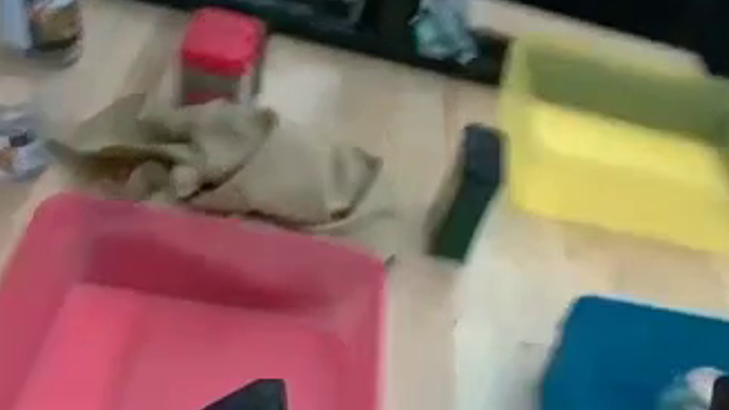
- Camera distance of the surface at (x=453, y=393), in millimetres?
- Its depth is about 433 mm.
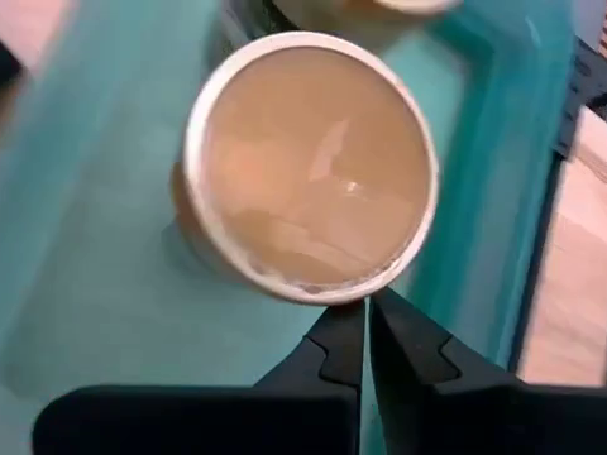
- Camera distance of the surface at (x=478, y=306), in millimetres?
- Its depth is about 192 mm.
